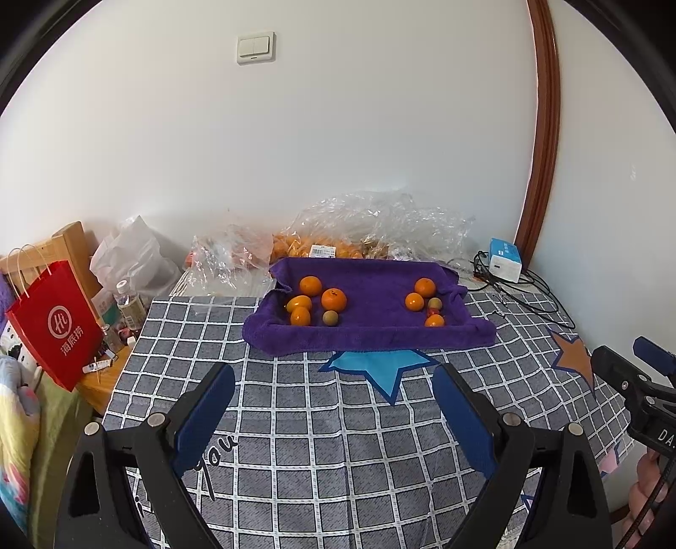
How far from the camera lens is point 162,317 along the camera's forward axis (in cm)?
39.1

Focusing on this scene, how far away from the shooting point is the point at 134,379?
11.24 inches

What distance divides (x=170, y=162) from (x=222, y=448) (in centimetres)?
65.9

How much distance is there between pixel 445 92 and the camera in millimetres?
458

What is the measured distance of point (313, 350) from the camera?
1.215 ft

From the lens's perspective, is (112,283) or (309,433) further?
(112,283)

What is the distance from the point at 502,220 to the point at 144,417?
0.951m

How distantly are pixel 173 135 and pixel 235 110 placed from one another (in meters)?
0.179

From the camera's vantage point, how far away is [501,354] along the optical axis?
364 millimetres

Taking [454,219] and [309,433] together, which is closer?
[309,433]

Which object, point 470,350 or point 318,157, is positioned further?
point 318,157

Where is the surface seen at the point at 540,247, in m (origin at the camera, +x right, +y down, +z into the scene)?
(0.645, -0.141, 0.613)

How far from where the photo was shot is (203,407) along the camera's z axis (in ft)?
0.255

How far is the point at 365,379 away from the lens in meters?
0.336

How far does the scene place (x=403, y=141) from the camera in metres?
0.537

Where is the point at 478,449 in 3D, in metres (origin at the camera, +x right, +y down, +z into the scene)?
(0.048, 0.051, 0.064)

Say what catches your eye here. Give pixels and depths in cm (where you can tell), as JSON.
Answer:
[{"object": "brown-green fruit", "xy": [434, 303], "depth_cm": 44.0}, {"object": "purple towel", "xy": [372, 334], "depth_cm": 36.3}, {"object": "red paper bag", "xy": [55, 321]}, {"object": "blue-white box", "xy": [505, 260], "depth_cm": 54.4}]

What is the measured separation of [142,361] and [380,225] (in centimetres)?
57.0
